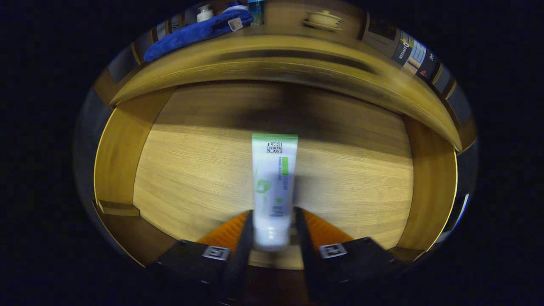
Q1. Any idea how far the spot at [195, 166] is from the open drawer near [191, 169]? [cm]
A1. 0.8 cm

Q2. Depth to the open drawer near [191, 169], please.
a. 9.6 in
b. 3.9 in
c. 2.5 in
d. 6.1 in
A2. d

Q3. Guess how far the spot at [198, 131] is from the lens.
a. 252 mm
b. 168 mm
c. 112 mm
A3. b

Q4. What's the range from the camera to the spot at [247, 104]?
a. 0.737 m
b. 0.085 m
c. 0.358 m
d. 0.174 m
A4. d

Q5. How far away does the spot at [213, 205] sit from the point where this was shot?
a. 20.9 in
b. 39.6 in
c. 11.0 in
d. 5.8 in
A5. d

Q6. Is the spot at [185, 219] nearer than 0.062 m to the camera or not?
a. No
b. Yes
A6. a

